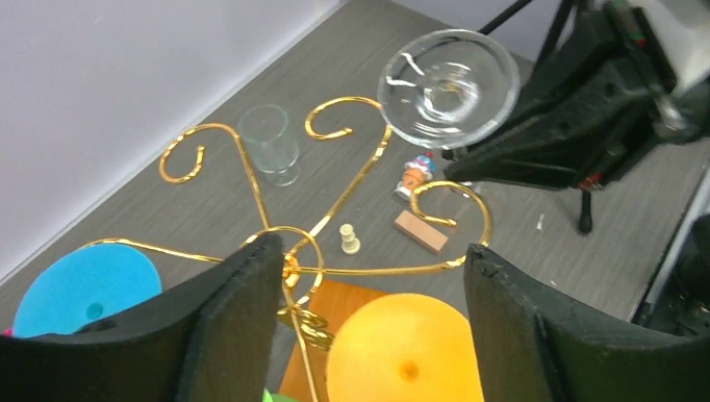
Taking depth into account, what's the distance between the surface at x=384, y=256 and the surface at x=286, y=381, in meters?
About 0.199 meters.
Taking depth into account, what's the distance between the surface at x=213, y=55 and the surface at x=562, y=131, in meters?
About 0.672 meters.
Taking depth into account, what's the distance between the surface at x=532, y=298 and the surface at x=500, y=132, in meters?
About 0.189 meters.
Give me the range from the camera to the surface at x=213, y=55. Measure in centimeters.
About 76.9 centimeters.
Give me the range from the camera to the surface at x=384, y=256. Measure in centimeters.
About 61.4 centimeters.
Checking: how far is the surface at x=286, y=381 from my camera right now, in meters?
About 0.524 meters.
